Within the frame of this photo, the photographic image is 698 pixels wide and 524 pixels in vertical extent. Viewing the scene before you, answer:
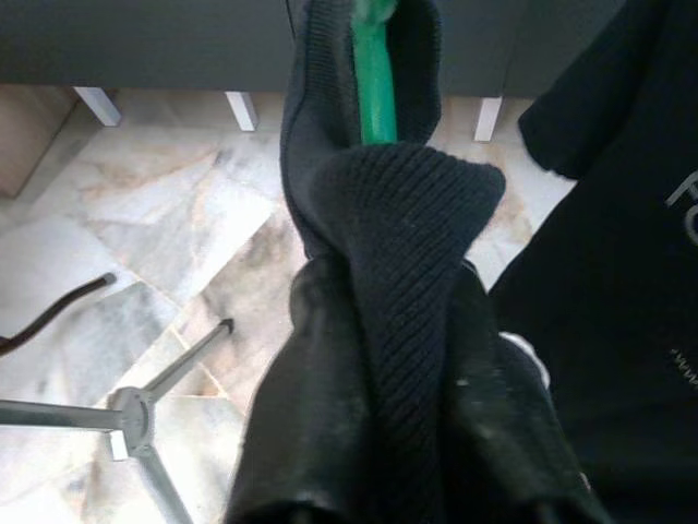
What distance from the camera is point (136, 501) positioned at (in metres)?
0.74

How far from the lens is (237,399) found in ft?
2.63

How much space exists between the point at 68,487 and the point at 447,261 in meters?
0.95

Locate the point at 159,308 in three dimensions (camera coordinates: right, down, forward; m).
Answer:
(-0.391, 0.091, 0.904)

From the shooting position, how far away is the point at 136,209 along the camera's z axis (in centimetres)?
103.0

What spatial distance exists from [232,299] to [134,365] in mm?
226

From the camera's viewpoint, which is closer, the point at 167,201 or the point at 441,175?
the point at 441,175

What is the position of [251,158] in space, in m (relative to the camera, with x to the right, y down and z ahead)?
(-0.235, -0.257, 1.059)

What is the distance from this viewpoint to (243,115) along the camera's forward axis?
103.2cm

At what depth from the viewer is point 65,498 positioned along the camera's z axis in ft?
2.49

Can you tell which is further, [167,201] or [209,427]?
[167,201]

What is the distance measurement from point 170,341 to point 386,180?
35.38 inches

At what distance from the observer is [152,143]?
3.674 ft

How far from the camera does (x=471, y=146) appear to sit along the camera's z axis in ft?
3.37

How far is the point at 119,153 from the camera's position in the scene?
1.12m

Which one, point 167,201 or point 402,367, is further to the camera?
point 167,201

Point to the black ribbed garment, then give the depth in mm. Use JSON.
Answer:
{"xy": [404, 241], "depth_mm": 59}

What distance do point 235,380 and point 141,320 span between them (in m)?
0.25
